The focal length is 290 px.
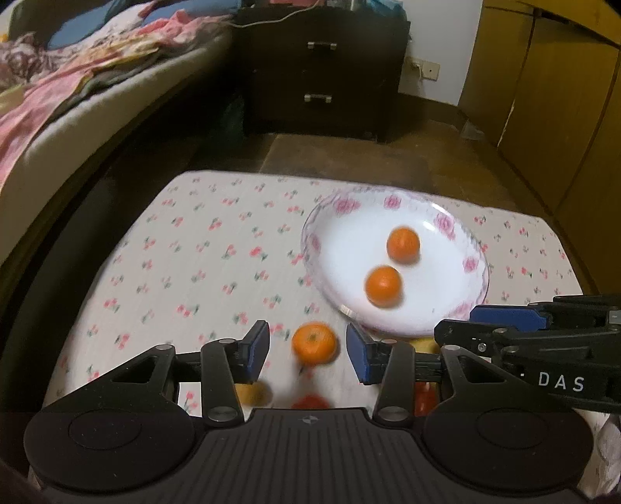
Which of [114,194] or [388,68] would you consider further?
[388,68]

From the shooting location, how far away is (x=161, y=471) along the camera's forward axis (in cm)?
3.8

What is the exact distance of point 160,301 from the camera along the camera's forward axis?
239mm

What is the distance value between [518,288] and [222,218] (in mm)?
356

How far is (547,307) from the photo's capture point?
0.139 m

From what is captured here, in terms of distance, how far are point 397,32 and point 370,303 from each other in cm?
92.7

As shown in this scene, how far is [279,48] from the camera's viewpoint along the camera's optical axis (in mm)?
753

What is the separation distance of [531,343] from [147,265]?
0.311 meters

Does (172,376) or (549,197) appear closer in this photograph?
(172,376)

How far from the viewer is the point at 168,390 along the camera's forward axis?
0.072 m

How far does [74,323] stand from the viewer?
21.0 centimetres

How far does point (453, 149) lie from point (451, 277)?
42.51 inches

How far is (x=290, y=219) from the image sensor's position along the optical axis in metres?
0.325

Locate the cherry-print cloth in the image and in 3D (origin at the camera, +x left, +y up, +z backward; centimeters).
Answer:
[186,271], at (12.0, -1.0, -26.4)

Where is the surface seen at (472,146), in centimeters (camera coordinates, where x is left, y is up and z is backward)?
(-75.6, 54.1, -112.7)

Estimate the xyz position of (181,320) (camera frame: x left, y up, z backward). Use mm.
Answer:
(111, -50, -230)

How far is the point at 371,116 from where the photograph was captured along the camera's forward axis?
37.18 inches

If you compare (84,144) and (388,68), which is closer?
(84,144)
